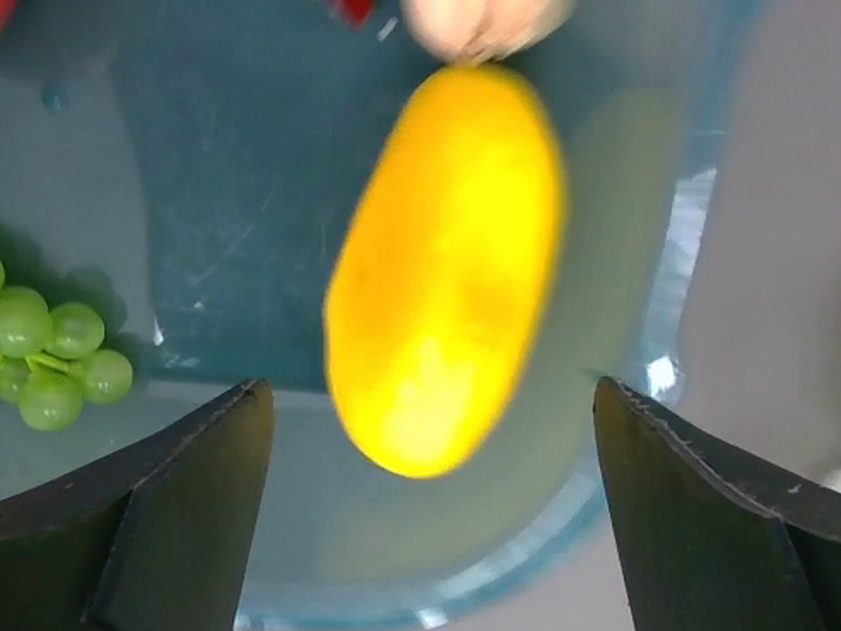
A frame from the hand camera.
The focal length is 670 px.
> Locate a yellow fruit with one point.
<445, 264>
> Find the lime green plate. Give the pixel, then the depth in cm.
Not found.
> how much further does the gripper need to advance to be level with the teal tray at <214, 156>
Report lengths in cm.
10.0 centimetres.
